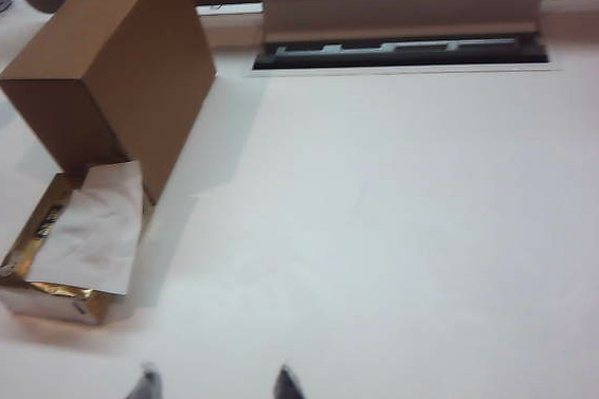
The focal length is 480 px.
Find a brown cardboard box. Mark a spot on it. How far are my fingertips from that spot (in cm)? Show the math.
Where the fingertips would meet: pixel (221, 374), depth ≈ 9.6 cm
Brown cardboard box: pixel (110, 82), depth ≈ 44.3 cm
Forward = object depth - fingertip depth = 44.3 - 9.6 = 34.7 cm
Right of the fingertips ≈ -13.4 cm
Down from the fingertips ≈ -13.3 cm
Distance = √(forward² + right² + down²) = √(34.7² + (-13.4)² + (-13.3)²) = 39.5 cm
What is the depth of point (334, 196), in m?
0.506
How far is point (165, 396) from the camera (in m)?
0.397
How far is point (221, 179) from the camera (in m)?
0.547
